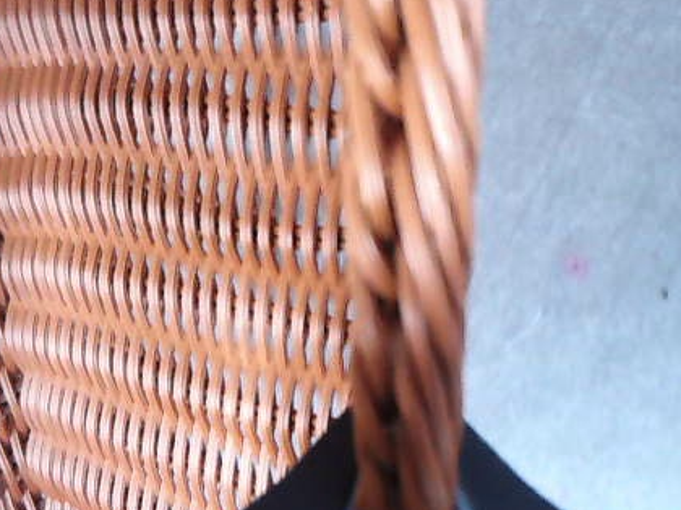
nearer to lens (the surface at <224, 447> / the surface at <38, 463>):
surface at <224, 447>
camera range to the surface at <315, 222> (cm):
17.4
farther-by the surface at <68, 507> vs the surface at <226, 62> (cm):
5.1
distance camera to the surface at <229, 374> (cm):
19.3
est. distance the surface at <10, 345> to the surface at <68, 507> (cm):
5.5
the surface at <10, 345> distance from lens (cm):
24.6
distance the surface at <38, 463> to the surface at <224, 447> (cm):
8.3
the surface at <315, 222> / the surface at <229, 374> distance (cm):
4.9
